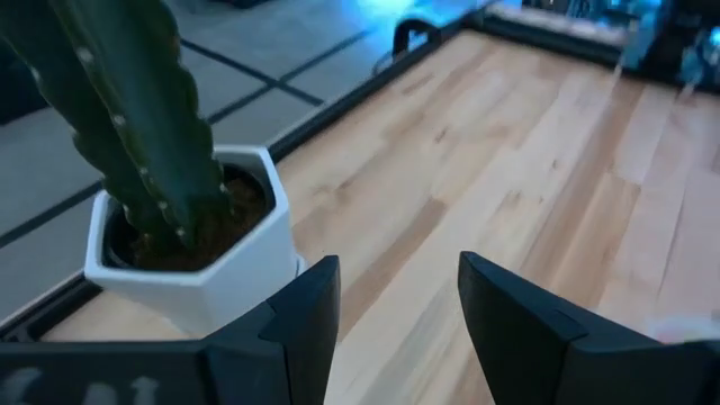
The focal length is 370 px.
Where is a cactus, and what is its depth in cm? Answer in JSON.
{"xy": [120, 33], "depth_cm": 15.7}
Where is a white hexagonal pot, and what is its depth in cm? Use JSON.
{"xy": [204, 297], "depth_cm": 22.6}
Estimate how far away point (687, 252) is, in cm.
40.1
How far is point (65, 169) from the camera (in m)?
1.761
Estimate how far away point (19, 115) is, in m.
2.073
